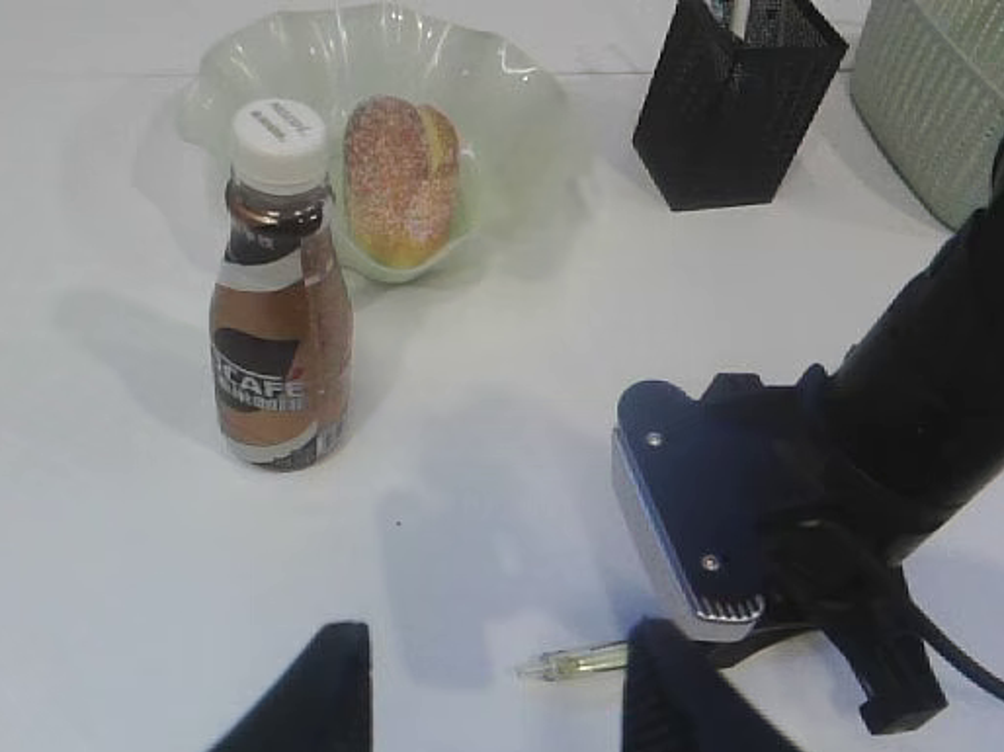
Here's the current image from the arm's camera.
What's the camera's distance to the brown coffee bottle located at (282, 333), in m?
0.364

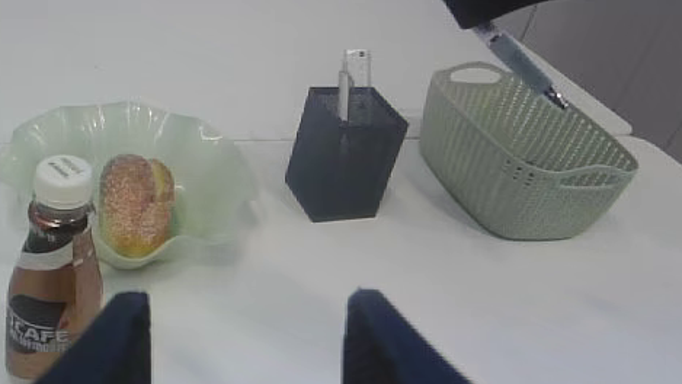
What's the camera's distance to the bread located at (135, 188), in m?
0.573

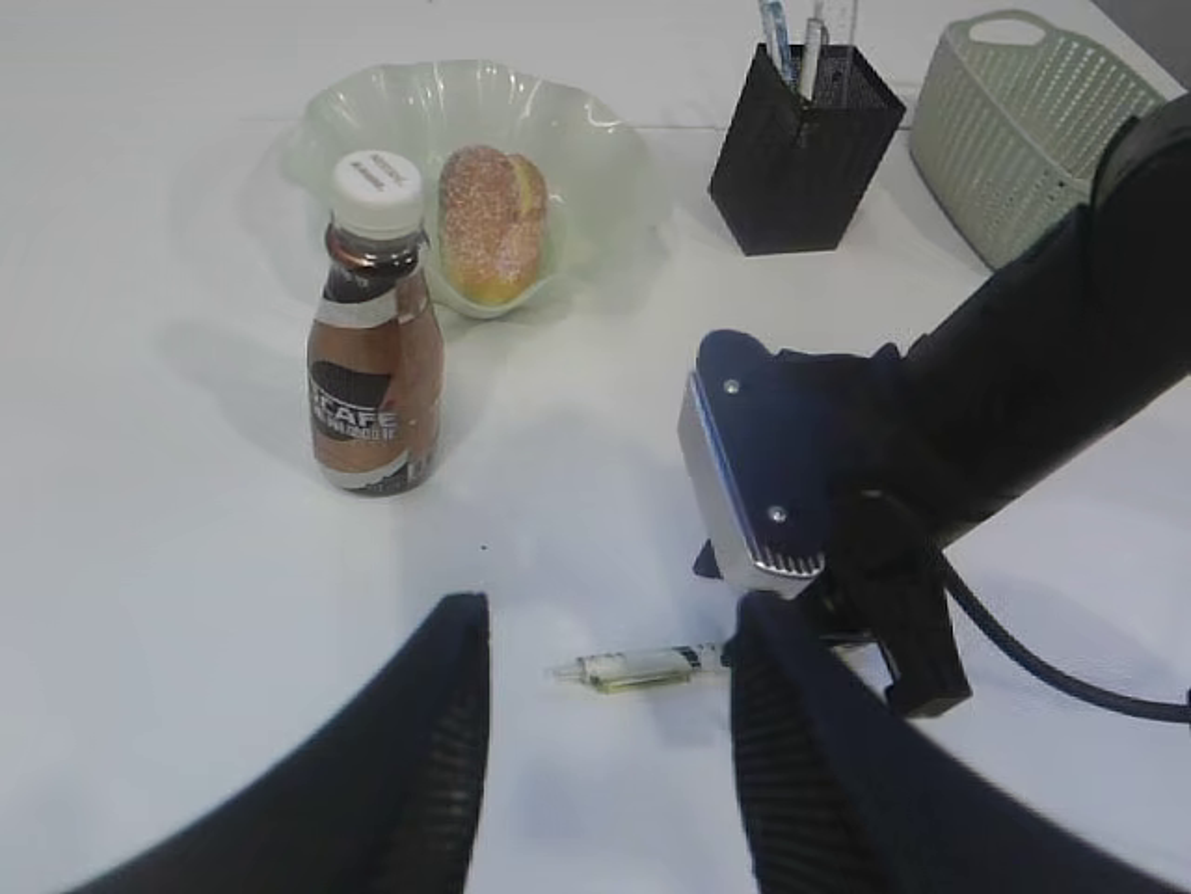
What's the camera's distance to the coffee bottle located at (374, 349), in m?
0.362

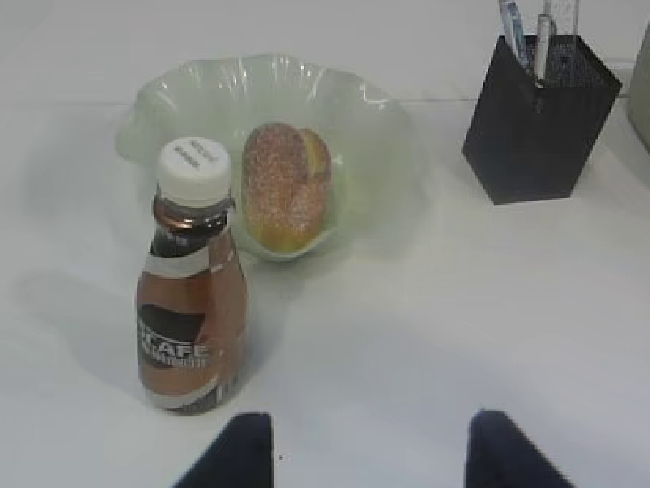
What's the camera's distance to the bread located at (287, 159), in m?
0.517

